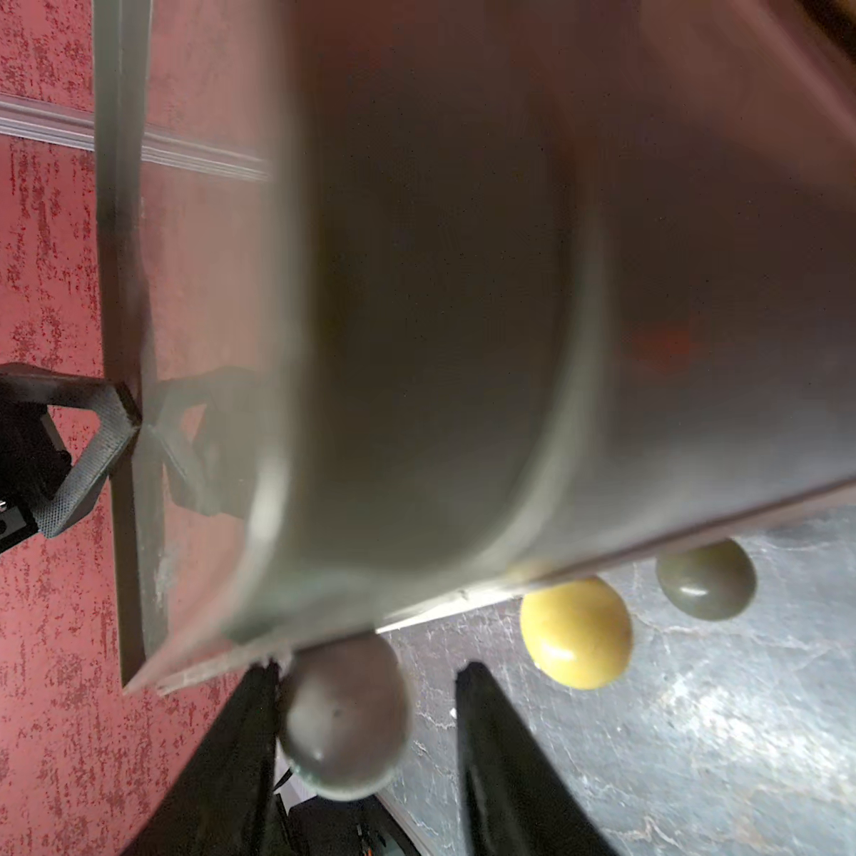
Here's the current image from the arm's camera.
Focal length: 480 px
The grey-green knob is at a depth of eight centimetres.
